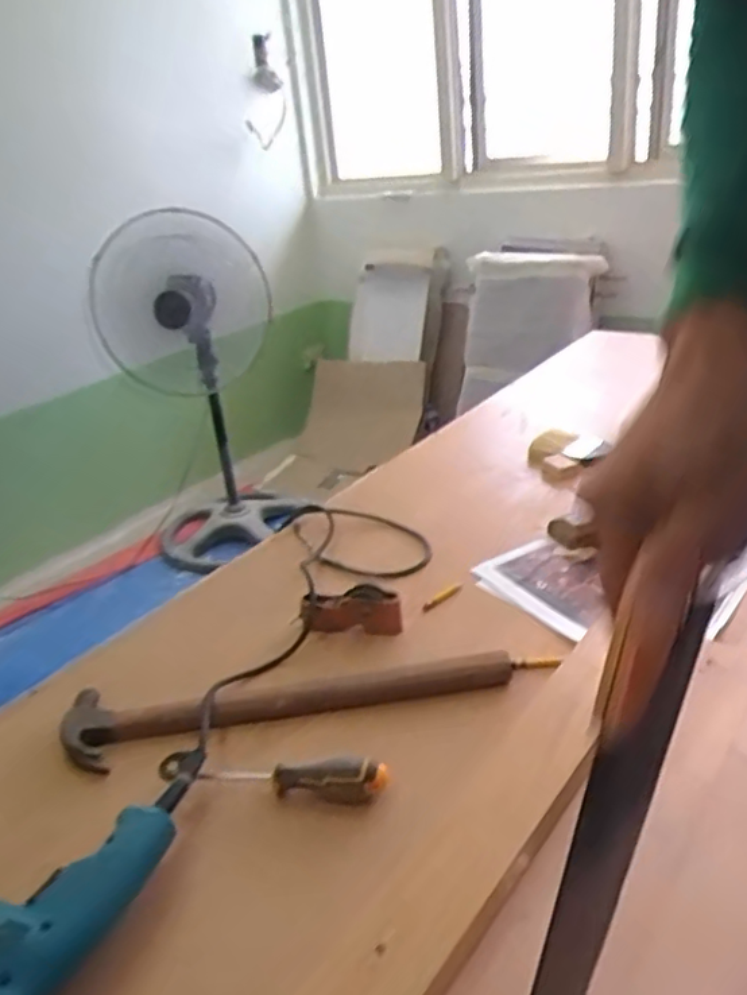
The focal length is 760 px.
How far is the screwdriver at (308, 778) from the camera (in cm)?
62.7
